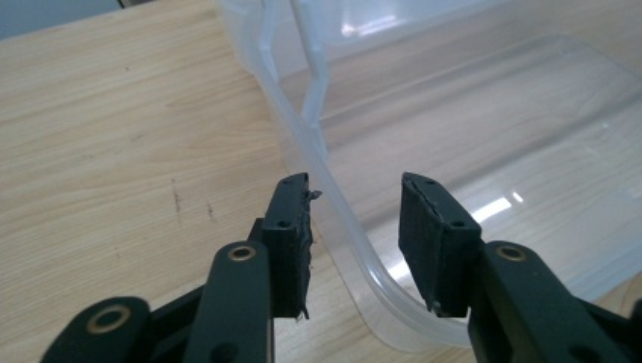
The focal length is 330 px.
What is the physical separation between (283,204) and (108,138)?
24.7cm

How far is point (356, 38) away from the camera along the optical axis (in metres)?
0.326

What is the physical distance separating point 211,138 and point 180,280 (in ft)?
0.371

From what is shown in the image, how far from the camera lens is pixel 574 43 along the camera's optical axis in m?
0.310

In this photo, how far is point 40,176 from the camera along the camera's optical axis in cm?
24.8

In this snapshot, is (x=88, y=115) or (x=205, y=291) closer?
(x=205, y=291)

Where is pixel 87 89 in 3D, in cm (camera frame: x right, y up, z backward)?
(-21.5, 8.3, -29.9)

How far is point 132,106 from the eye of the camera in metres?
0.285

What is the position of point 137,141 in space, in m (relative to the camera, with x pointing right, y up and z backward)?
(-0.149, 0.032, -0.264)

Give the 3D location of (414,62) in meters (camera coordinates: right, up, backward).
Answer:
(0.086, 0.109, -0.303)

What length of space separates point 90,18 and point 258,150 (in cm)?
28.0

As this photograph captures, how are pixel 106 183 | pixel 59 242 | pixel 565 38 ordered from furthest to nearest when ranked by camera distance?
pixel 565 38 → pixel 106 183 → pixel 59 242

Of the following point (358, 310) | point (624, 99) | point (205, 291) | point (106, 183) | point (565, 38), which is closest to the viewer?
point (205, 291)

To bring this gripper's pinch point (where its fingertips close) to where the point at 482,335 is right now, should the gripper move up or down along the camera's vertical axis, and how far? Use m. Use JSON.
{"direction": "down", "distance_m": 0.025}

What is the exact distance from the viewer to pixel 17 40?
34.3cm

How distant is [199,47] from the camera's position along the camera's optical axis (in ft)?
1.071

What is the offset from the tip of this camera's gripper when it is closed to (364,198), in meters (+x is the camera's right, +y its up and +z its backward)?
(0.020, -0.005, -0.113)

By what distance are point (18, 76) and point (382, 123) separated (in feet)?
1.135

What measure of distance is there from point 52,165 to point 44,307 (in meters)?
0.114

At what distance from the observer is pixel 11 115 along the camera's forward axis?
0.933 ft

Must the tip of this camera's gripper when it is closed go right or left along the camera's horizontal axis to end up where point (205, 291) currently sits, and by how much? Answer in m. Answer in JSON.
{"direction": "left", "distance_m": 0.031}

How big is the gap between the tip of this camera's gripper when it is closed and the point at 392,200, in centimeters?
11.8

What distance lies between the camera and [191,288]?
0.199 meters

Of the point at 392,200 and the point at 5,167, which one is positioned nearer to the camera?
the point at 392,200

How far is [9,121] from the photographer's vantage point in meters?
0.281

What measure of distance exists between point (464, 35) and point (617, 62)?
0.133 metres
